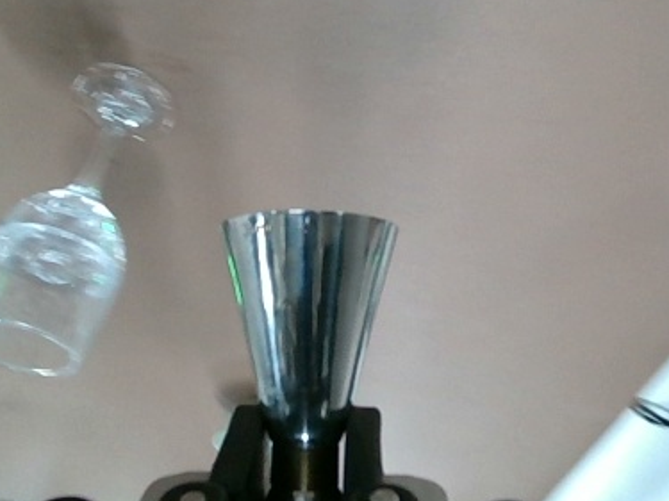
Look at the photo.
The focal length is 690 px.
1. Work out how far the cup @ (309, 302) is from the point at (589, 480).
102.7 cm.
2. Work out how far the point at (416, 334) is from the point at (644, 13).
41.2 cm.
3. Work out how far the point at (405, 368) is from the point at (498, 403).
13.9 cm.
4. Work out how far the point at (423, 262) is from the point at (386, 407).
32.7 cm.
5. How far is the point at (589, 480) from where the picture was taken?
103.4 cm.
